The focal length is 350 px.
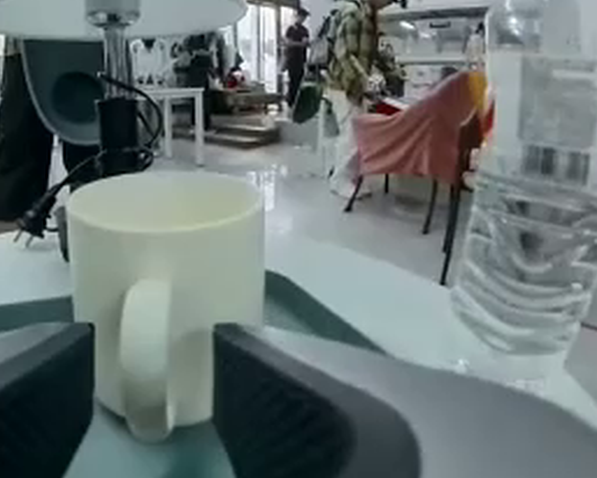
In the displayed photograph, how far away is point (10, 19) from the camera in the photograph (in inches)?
6.95

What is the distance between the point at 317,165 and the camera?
11.755ft

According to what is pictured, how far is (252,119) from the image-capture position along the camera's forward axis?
503.8 cm

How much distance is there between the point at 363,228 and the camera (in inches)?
90.57

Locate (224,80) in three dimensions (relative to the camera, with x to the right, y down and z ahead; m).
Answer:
(-1.095, -2.605, 5.363)

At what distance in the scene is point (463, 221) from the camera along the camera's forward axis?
8.053 ft

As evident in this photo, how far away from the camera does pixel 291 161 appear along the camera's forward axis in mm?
3687

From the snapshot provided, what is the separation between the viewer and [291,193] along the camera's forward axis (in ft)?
9.142

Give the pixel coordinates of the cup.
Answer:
(163, 247)

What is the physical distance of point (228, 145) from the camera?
14.267ft
